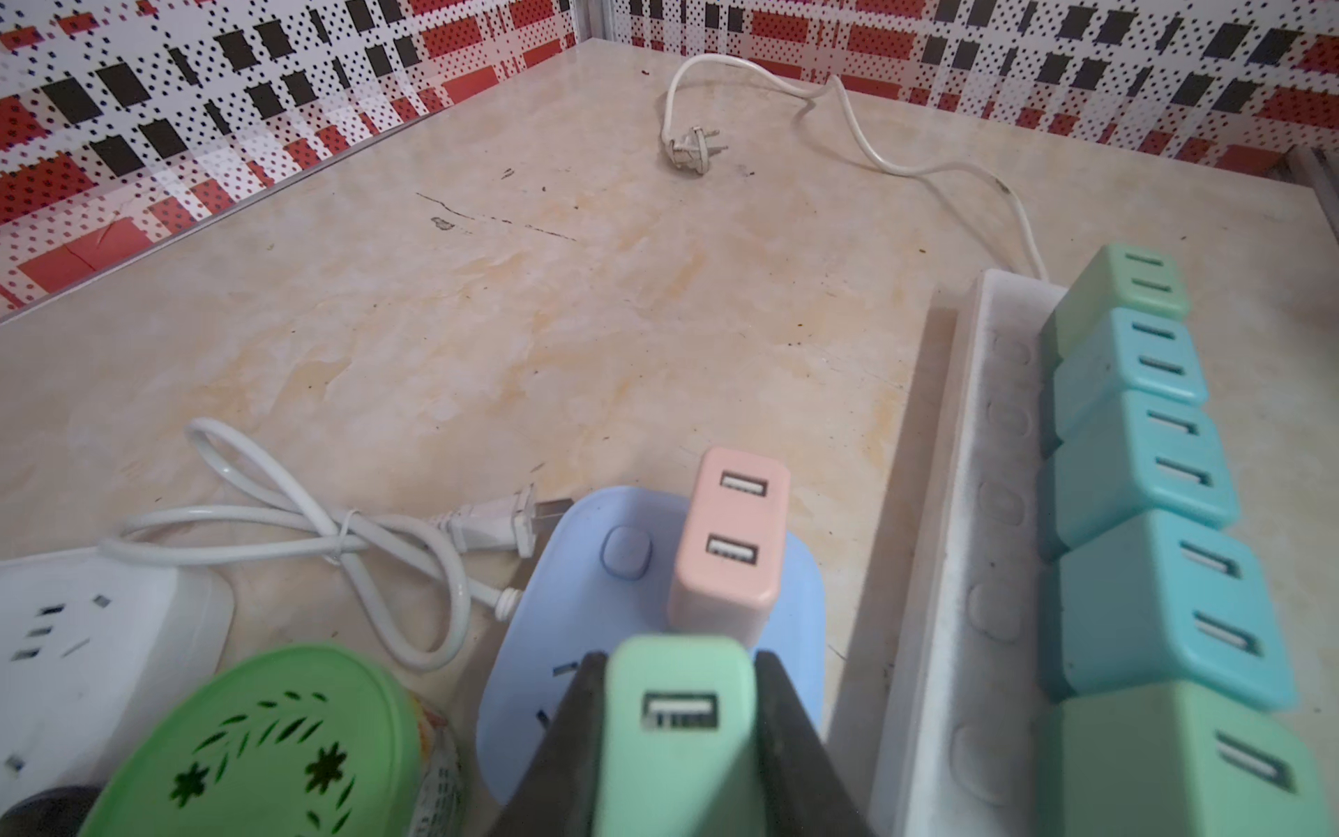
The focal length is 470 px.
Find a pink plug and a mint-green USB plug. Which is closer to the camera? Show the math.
Pink plug: pixel (727, 535), depth ≈ 11.7 cm
Mint-green USB plug: pixel (678, 716), depth ≈ 7.7 cm
Depths: 7.7 < 11.7
Closer to the camera: mint-green USB plug
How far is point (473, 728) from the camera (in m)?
0.16
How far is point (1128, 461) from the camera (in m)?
0.13
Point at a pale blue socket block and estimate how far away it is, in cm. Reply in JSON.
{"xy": [573, 552], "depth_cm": 16.3}
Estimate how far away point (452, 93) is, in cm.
51.8
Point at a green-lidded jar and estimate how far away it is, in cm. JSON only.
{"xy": [266, 748], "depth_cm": 11.4}
